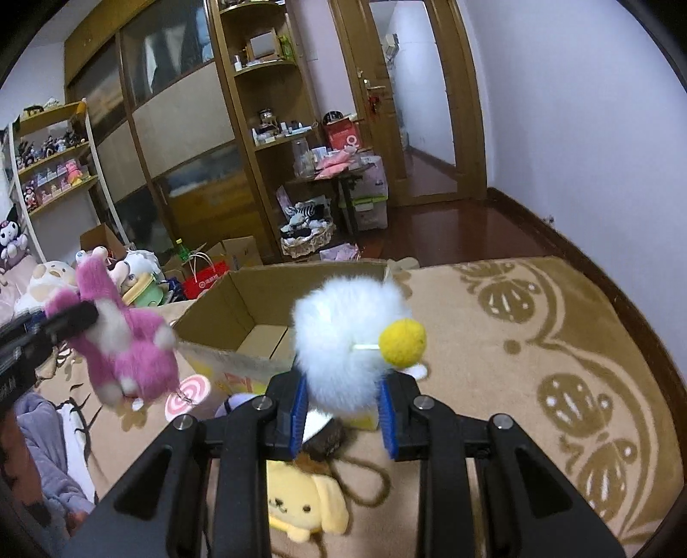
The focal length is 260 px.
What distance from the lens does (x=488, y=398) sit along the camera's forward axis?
225 millimetres

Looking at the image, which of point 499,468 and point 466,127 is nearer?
point 499,468

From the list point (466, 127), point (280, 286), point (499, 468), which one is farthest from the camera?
point (466, 127)

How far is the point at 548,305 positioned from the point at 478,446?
352mm

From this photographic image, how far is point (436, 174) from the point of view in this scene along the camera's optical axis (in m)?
1.820

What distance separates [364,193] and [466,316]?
49.92 inches

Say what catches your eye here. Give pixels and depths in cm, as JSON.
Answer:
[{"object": "pink-and-white swirl toy", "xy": [189, 397], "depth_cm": 25.1}, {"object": "beige patterned bedspread", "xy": [536, 343], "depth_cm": 25.7}, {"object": "yellow pom-pom", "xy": [404, 341], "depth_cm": 8.1}, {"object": "open cardboard box", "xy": [240, 301], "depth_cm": 39.0}, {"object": "white fluffy toy", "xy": [343, 326], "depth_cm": 9.3}, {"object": "yellow dog plush", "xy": [304, 506], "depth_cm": 15.2}]

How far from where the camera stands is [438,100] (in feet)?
4.799

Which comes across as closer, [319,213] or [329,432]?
[329,432]

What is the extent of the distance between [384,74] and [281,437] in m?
1.984

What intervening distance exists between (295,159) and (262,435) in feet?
4.341

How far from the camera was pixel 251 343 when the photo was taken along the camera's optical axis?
1.271 ft

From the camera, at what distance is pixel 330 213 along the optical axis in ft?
5.060

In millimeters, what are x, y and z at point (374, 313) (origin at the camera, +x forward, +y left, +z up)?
(96, -12, -10)

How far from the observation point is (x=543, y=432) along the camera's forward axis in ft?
0.560

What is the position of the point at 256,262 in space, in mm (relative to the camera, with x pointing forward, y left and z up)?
(1310, 442, 115)

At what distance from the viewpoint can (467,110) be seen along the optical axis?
1.440 meters

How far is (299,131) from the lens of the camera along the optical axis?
1.215m
